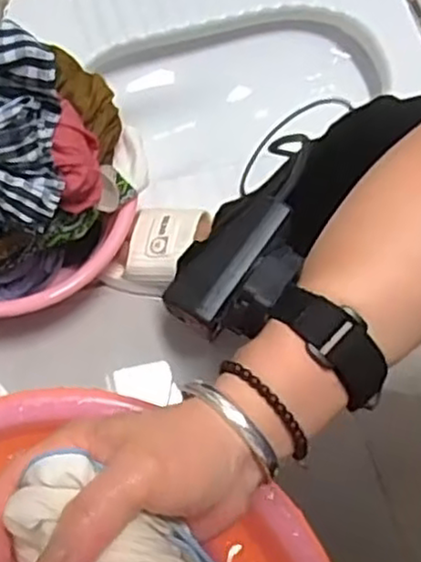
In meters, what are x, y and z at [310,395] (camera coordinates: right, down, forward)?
(0.042, 0.050, 0.319)

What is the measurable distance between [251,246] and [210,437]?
0.09 metres

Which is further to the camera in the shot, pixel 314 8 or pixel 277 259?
pixel 314 8

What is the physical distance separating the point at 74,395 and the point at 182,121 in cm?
64.3

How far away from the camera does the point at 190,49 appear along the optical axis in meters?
0.99

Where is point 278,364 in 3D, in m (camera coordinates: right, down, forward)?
(0.028, 0.037, 0.315)

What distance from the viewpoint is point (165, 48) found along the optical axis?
96.6cm

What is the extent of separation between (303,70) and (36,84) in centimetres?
49.6

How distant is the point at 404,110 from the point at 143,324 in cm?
44.2

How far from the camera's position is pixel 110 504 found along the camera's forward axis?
0.853 feet

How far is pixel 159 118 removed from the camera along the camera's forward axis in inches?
40.00

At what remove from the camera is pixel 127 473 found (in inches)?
10.48

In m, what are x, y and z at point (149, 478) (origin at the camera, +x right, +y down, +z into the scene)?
(-0.024, 0.076, 0.269)

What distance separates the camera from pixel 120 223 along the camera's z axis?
2.412 feet

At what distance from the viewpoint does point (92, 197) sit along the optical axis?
0.68 meters

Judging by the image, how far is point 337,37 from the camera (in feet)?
3.27

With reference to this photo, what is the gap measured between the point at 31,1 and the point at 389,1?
1.550ft

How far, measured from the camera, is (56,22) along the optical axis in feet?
3.08

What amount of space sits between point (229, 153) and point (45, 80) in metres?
0.46
